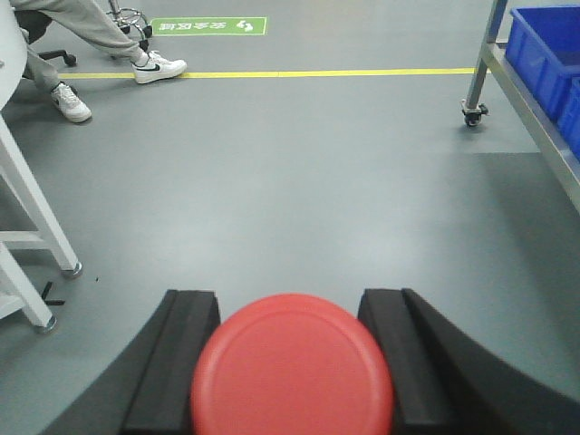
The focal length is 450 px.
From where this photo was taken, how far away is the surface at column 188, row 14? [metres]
2.96 meters.
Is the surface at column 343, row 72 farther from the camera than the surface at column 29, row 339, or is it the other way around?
The surface at column 343, row 72.
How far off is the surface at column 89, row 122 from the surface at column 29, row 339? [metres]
1.11 meters.
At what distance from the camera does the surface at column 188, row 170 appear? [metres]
1.81 meters.
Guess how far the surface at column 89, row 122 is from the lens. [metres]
2.08 meters.
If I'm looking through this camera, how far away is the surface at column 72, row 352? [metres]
1.26 meters.
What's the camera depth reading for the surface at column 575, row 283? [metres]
1.36 meters.
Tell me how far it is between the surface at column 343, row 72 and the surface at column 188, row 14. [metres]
1.25 meters.
